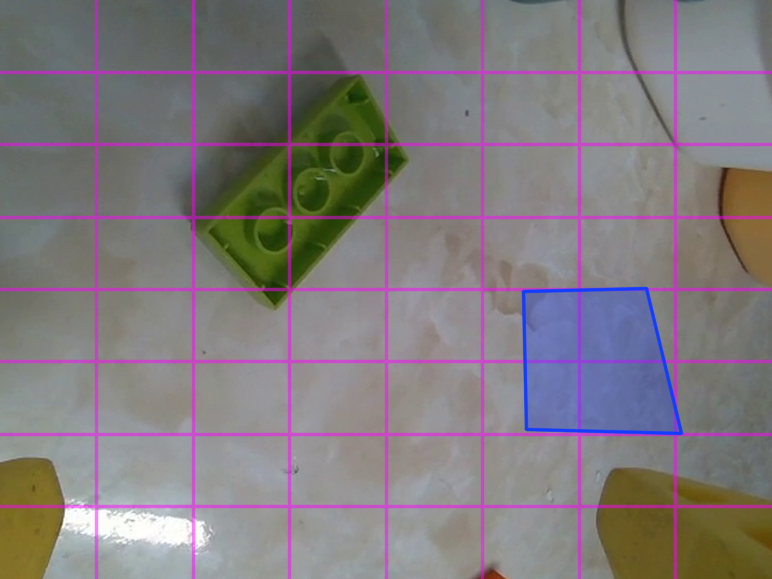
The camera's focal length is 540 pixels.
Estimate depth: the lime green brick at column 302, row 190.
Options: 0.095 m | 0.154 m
0.154 m

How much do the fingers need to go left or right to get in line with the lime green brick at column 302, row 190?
0.008 m to the left

